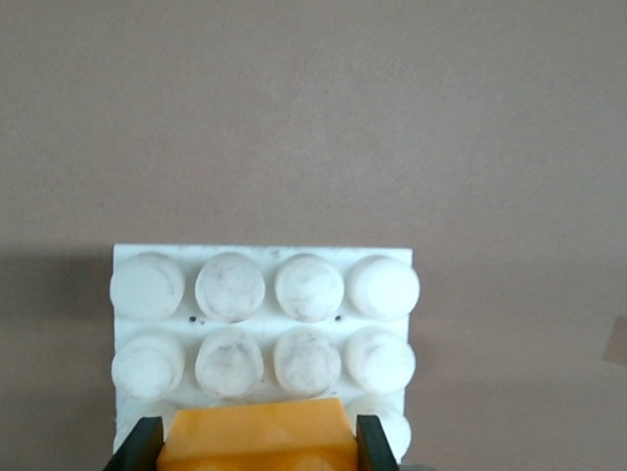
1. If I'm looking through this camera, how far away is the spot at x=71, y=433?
193mm
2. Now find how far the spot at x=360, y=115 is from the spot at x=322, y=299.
82mm
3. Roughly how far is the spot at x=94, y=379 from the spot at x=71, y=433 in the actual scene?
26mm
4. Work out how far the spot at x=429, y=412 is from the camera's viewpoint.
222mm
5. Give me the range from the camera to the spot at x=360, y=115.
207mm
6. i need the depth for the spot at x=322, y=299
186mm
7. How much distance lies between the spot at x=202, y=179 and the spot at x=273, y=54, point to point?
60mm
